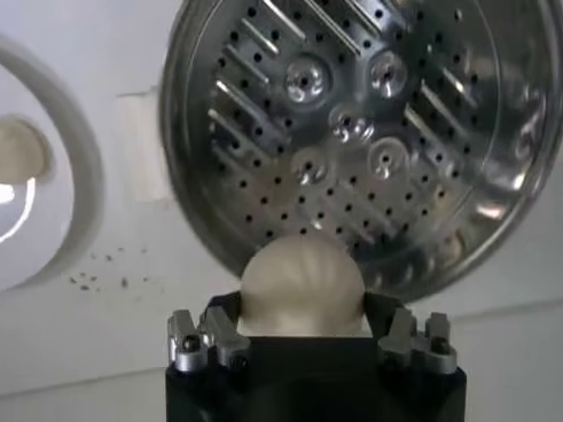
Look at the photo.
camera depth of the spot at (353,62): 32.0 cm
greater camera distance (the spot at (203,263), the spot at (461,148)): The spot at (203,263)
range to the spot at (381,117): 33.7 cm
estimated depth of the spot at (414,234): 35.5 cm
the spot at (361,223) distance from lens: 36.6 cm
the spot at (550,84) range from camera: 27.7 cm
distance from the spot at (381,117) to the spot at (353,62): 5.3 cm
